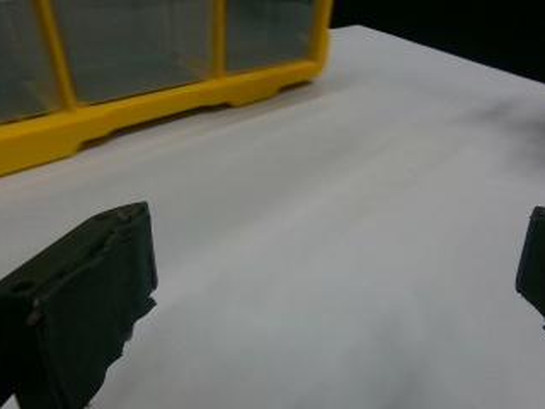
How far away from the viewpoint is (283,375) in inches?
5.96

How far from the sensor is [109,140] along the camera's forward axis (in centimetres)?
27.8

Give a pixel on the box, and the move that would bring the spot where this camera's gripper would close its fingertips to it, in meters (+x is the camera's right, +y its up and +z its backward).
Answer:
(111, 120), offset (-0.130, 0.067, -0.155)

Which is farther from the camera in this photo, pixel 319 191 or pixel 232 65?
pixel 232 65

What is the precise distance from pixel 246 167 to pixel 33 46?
0.468ft

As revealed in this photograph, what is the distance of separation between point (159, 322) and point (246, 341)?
0.128 ft

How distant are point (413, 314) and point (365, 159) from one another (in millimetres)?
146

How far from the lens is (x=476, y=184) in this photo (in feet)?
0.916

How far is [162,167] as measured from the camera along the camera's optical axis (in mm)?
258

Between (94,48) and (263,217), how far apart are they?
15.5 cm

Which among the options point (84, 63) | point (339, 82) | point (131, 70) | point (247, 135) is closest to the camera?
point (84, 63)

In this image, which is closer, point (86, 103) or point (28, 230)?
point (28, 230)

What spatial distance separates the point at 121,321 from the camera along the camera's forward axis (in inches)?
3.09

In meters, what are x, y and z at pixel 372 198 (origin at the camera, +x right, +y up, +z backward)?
(0.069, 0.004, -0.252)

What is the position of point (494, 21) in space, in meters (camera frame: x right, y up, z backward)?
(0.365, 0.301, -0.575)

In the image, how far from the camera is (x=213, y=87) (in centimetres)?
31.6

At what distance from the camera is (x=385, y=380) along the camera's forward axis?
0.500 ft

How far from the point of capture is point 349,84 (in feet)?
1.389
